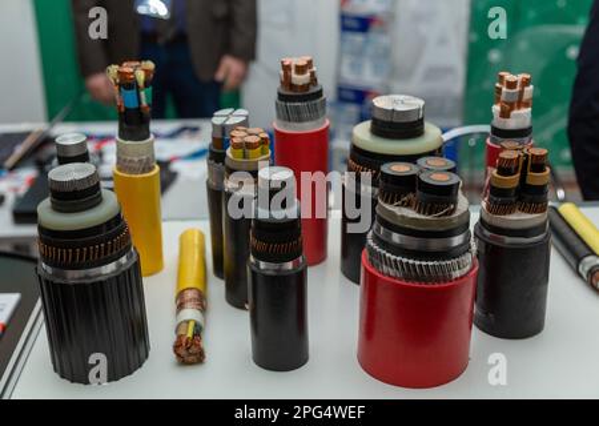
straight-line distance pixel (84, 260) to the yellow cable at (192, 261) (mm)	202
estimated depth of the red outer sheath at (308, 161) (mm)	1139
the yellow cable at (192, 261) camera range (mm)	1130
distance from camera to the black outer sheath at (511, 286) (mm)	1014
